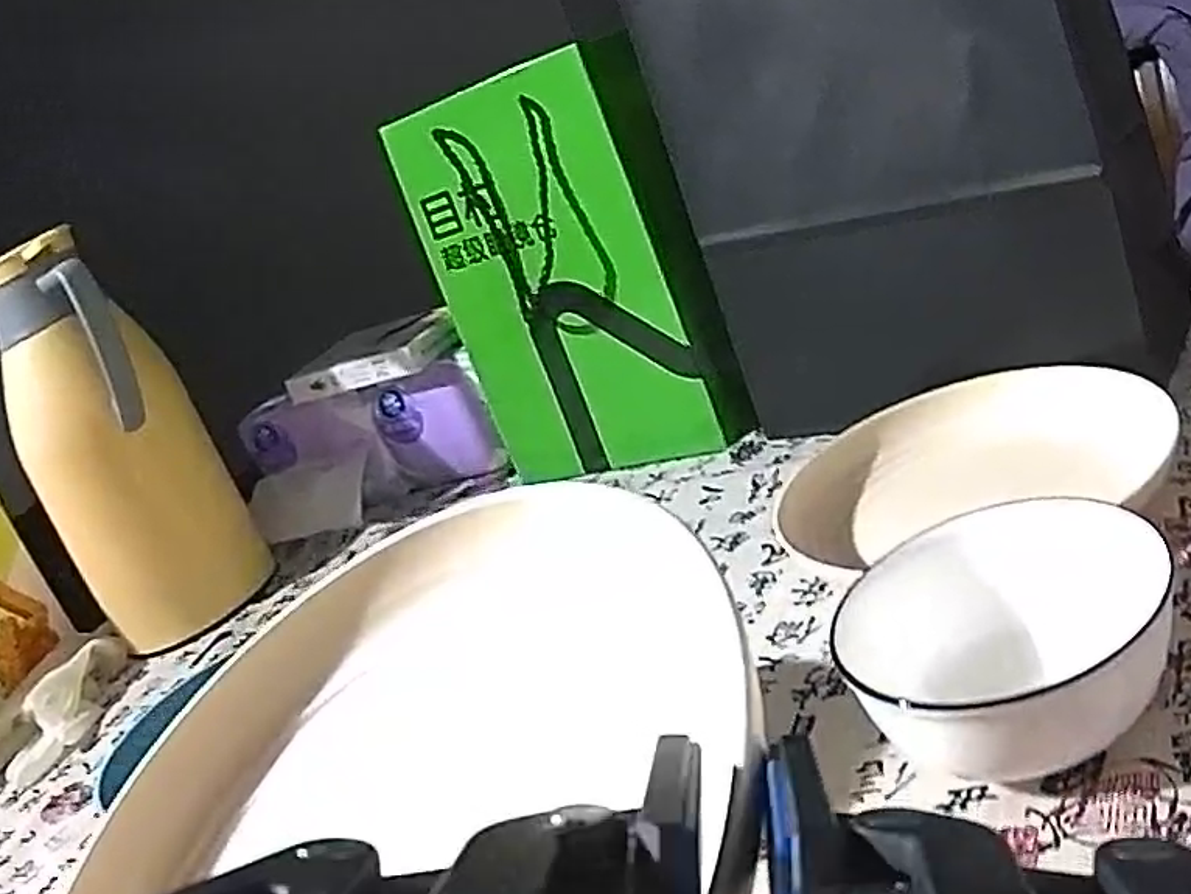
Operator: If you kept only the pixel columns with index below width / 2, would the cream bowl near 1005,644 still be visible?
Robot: No.
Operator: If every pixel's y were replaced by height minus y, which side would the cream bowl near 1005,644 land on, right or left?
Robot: Right.
